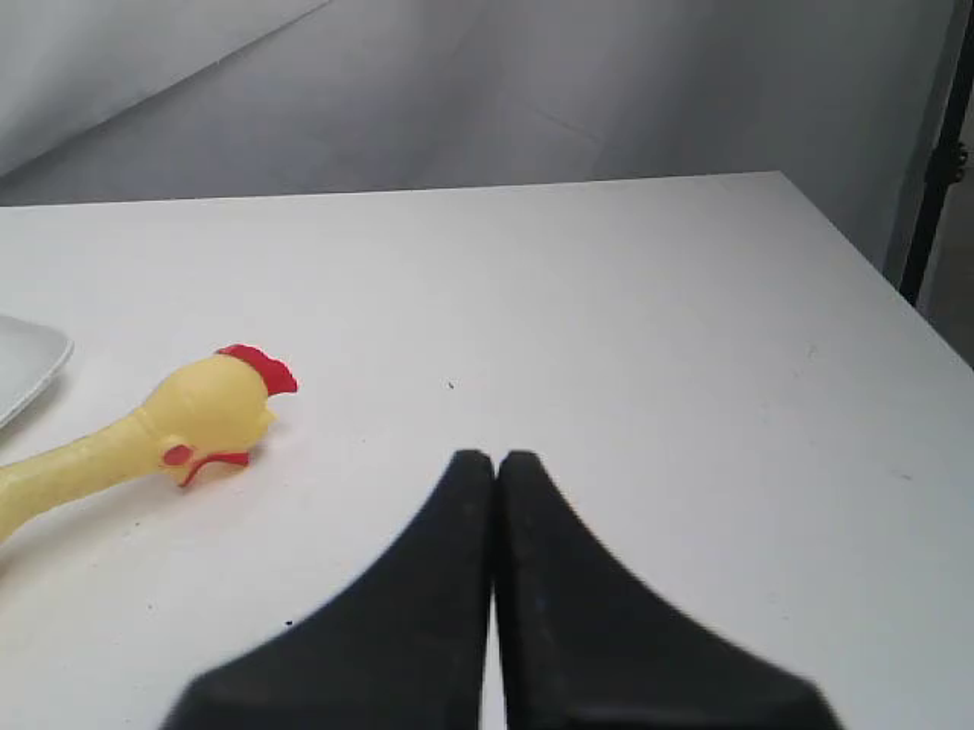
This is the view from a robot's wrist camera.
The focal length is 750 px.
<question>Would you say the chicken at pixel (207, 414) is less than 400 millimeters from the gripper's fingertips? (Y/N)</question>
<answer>Y</answer>
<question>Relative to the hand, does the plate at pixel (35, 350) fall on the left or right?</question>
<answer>left</answer>
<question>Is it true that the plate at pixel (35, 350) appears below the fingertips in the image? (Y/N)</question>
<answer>N</answer>
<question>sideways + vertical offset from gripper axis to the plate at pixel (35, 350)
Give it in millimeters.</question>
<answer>left: 263, down: 92</answer>
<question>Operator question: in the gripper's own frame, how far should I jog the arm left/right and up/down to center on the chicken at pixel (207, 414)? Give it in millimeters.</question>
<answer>left: 129, down: 84</answer>
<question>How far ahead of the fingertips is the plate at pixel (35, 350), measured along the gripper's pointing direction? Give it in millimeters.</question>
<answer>318</answer>
